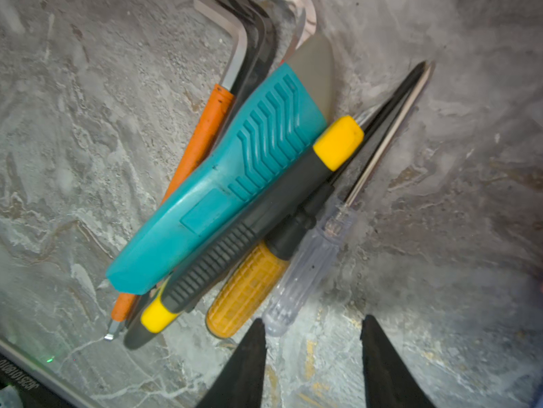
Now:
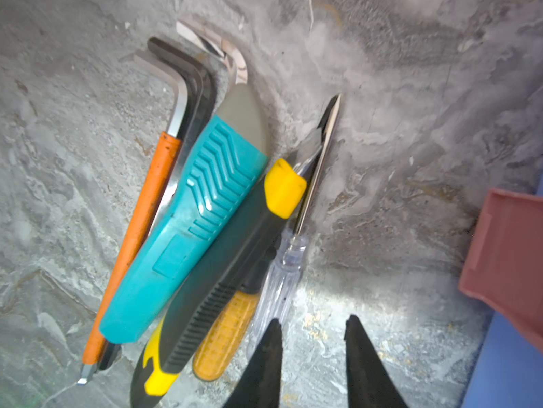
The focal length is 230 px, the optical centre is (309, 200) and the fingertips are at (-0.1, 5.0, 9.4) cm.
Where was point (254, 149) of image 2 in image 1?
[317, 109]
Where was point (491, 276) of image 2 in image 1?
out of view
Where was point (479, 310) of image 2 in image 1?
out of view
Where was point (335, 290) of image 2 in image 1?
[386, 277]
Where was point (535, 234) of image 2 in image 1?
out of view
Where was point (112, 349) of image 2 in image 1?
[140, 308]
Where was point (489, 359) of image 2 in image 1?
out of view
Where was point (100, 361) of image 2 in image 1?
[128, 319]
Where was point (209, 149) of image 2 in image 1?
[271, 101]
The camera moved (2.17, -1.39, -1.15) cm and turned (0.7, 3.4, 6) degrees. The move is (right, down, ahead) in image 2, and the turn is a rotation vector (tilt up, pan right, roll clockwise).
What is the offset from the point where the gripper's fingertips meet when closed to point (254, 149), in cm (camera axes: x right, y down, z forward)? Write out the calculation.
In image 1: (317, 109)
Lens distortion: small
With the camera's turn undone = (317, 109) rotated by (-0.7, -3.4, -6) degrees = (294, 113)
Shift in x = 294 − 254 = 40 px
Pixels from centre = 294 − 309 = -15 px
Depth = (focal length × move right − pixels from centre × move ahead) ÷ shift = (230 × 2.17 − (-15) × (-1.15)) ÷ 40 = (499.1 − 17.25) ÷ 40 = 481.85 ÷ 40 = 12.0 cm
Right of the camera ≈ -2.9 cm
Down from the camera ≈ -2.5 cm
Offset = (right, down, depth) − fingertips = (-2.9, -2.5, 12.0) − (-0.1, 5.0, 9.4) = (-2.8, -7.5, 2.6) cm
Would closing now pinch that exact spot? no
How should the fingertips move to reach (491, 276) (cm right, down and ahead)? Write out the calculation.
In image 1: out of view, so can't triangulate
Estimated depth ≈ 10.4 cm
Right of the camera ≈ 8.3 cm
Down from the camera ≈ 3.3 cm
Offset = (right, down, depth) − fingertips = (8.3, 3.3, 10.4) − (-0.1, 5.0, 9.4) = (8.4, -1.7, 1.0) cm
Would closing now pinch that exact spot? no
